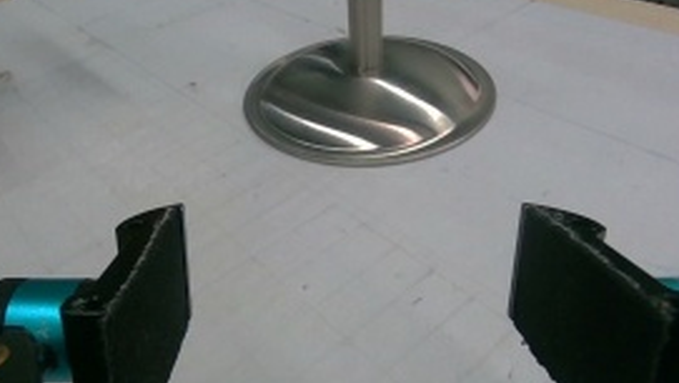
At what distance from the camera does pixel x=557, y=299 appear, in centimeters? Approx. 9.0 centimeters
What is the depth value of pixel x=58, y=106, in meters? Approx. 0.345 meters
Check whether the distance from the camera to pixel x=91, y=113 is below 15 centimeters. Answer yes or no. No
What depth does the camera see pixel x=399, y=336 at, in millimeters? Approx. 197 millimeters
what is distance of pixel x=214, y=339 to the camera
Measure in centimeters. Approx. 19.9 centimeters
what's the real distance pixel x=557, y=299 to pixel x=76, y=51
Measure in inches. Approx. 16.6 inches
